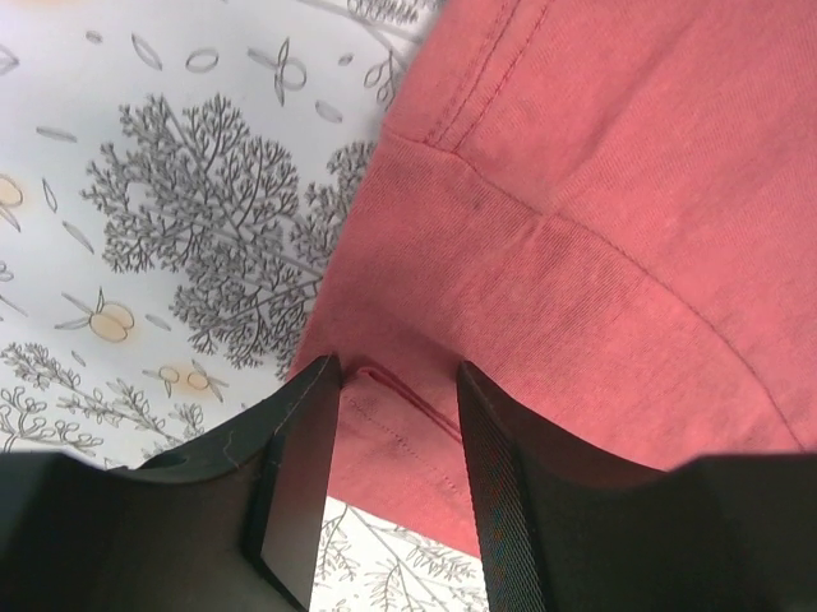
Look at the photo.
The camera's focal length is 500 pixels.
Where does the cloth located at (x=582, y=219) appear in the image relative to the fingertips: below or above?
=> above
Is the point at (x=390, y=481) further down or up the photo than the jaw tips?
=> down
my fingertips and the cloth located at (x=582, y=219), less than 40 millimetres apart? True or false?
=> false
